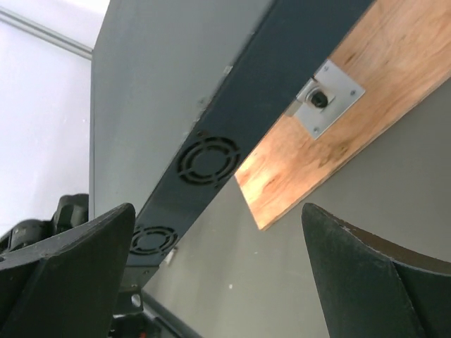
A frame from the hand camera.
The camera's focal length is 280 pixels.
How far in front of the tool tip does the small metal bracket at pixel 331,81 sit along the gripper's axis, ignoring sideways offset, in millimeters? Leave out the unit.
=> 309
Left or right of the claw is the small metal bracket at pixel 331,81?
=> right
